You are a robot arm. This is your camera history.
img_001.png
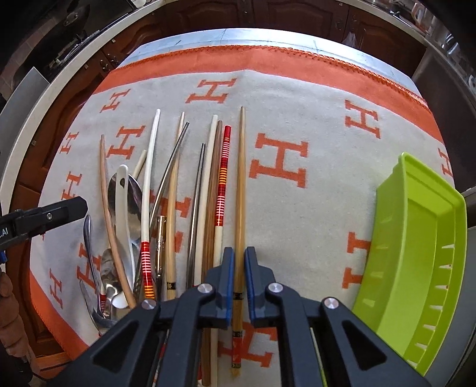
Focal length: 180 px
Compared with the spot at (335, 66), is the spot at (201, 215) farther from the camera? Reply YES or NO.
NO
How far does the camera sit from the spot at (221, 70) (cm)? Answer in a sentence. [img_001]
Judging by eye, the spot at (221, 70) is 18.8 centimeters from the camera.
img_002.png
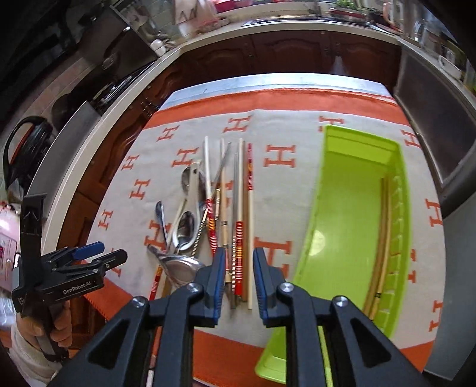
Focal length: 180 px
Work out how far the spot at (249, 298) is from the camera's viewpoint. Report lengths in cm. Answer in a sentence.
The distance between the lens and the spot at (249, 298) is 18.6 centimeters.
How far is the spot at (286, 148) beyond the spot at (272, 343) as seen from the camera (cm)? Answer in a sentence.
The front-to-back separation from the spot at (272, 343) back to the spot at (286, 148) is 14.4 centimeters.
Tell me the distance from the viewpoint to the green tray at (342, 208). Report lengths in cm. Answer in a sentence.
From the viewpoint of this photo, the green tray at (342, 208) is 20.1 centimeters away.
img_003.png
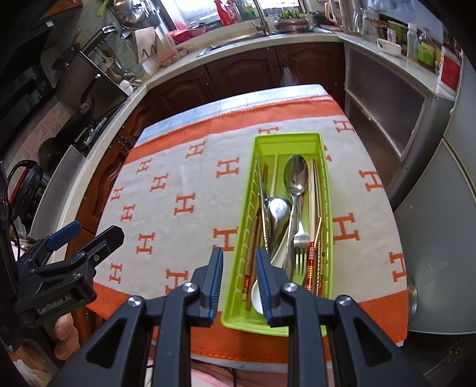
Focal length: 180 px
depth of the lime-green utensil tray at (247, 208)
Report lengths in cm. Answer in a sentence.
The lime-green utensil tray at (247, 208) sits 25.4 centimeters from the camera.
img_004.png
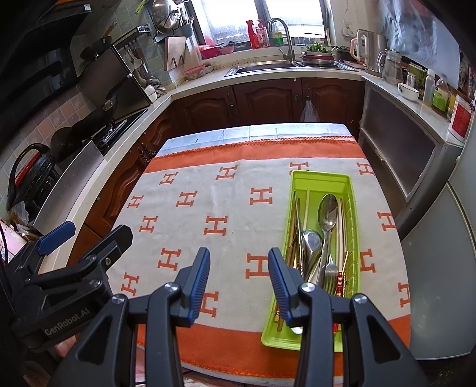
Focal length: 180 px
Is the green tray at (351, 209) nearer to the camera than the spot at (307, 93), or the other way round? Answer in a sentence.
Comparing the spot at (307, 93) and the green tray at (351, 209), the smaller distance from the camera belongs to the green tray at (351, 209).
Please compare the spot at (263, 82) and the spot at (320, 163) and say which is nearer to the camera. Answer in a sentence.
Between the spot at (263, 82) and the spot at (320, 163), the one closer to the camera is the spot at (320, 163).
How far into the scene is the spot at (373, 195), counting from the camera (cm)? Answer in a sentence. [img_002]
The camera is separated from the spot at (373, 195) by 19.4 centimeters.
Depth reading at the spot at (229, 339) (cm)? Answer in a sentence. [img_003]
The distance between the lens and the spot at (229, 339) is 19.9 centimeters.
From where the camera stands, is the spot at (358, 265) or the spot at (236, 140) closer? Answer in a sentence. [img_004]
Of the two, the spot at (358, 265) and the spot at (236, 140), the one nearest the camera is the spot at (358, 265).
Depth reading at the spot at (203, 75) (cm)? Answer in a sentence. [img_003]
From the lens, the spot at (203, 75) is about 76.3 centimeters away.
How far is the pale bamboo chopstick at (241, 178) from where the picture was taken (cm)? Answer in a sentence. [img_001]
The depth of the pale bamboo chopstick at (241, 178) is 14.4 centimeters.
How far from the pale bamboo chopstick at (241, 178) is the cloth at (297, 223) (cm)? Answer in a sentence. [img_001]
The estimated distance from the pale bamboo chopstick at (241, 178) to the cloth at (297, 223) is 5.6 centimeters.
